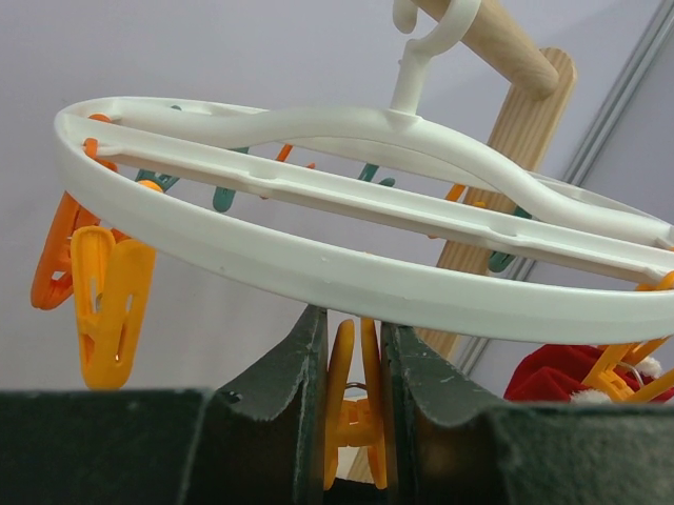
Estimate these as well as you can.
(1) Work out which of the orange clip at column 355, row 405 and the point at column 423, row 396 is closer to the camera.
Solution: The point at column 423, row 396.
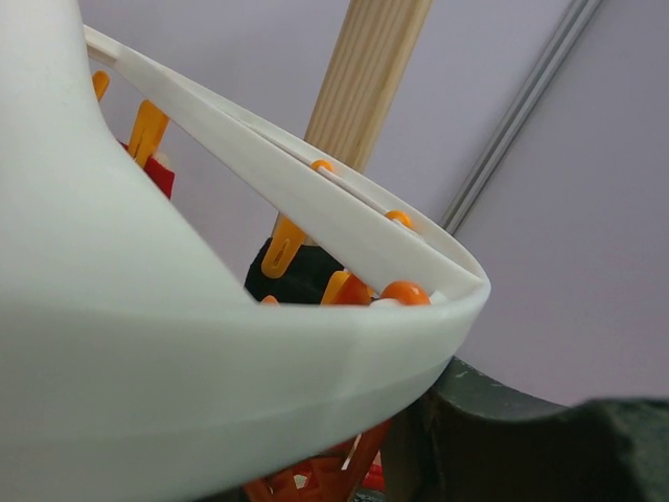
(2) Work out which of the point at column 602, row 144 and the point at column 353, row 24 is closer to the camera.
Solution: The point at column 353, row 24.
